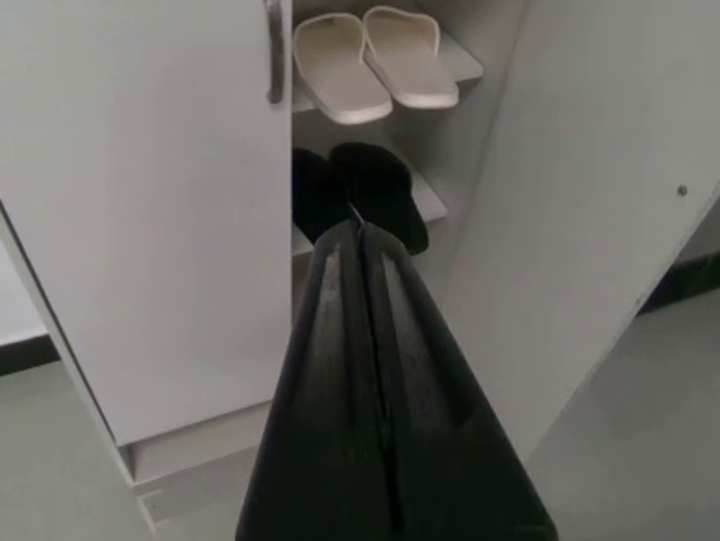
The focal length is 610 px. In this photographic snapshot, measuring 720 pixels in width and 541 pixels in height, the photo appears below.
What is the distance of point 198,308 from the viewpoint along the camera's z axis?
2.313ft

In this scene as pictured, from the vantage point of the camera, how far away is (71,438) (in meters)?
1.01

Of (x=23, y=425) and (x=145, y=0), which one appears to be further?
(x=23, y=425)

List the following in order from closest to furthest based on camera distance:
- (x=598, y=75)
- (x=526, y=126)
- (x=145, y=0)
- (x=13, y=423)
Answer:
(x=145, y=0)
(x=598, y=75)
(x=526, y=126)
(x=13, y=423)

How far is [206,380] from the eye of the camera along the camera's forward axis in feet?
2.68

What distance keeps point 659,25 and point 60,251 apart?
57.7cm

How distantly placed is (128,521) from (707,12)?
3.262 feet

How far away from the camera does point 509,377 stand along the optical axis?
0.93 m

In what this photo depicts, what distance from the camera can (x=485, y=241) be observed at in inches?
34.09

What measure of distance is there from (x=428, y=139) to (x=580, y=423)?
2.007ft

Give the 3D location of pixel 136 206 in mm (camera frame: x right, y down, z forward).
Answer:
(-212, -60, 556)

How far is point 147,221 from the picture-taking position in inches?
22.66

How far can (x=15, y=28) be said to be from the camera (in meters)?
0.40

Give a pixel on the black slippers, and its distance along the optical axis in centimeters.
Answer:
(358, 188), 88.2 centimeters

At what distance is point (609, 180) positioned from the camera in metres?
0.65

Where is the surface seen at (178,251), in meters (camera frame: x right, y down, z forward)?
(-0.191, -0.021, 0.622)

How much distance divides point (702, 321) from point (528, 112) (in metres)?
0.88

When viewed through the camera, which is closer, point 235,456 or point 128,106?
point 128,106
